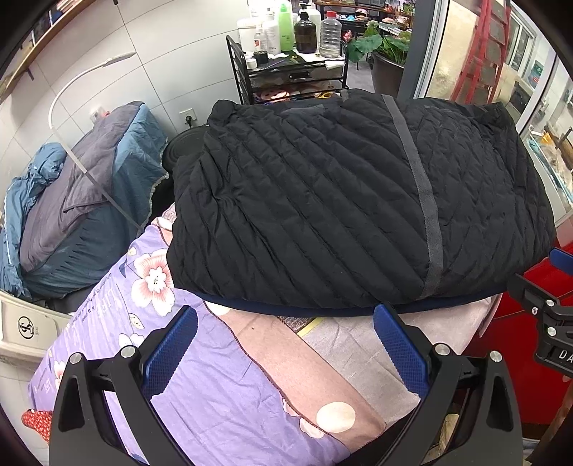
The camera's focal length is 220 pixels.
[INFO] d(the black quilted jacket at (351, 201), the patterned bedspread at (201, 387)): 43.4 centimetres
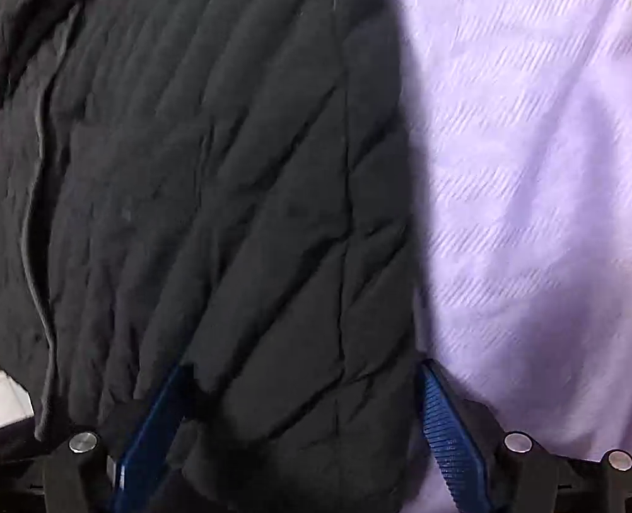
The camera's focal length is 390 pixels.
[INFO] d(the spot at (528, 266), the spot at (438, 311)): 2.9 centimetres
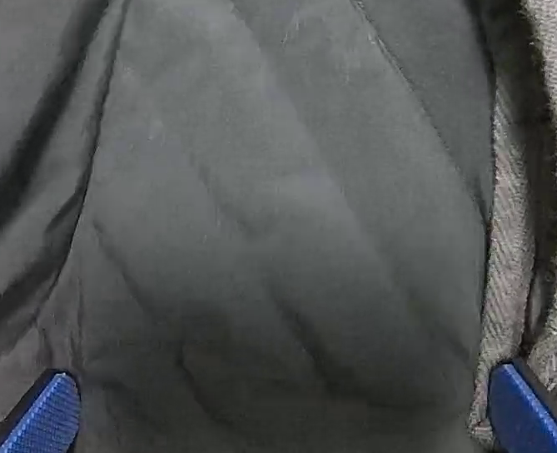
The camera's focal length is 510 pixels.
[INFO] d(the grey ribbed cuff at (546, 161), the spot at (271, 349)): 7.4 centimetres
